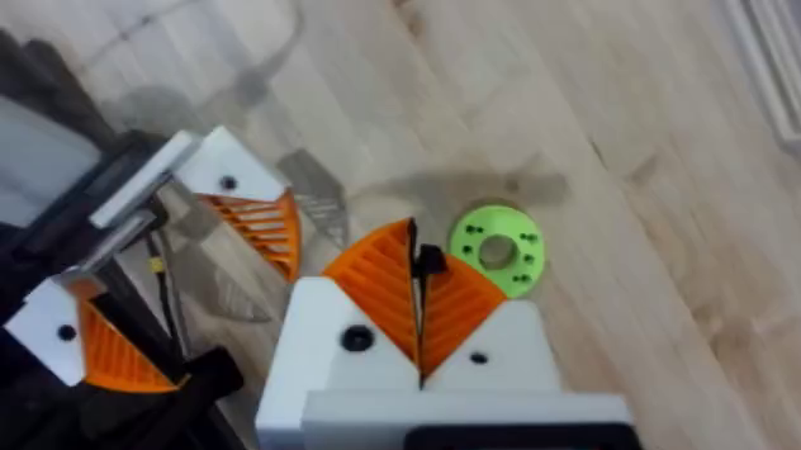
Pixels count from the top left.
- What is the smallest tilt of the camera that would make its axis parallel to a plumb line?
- 6 degrees.
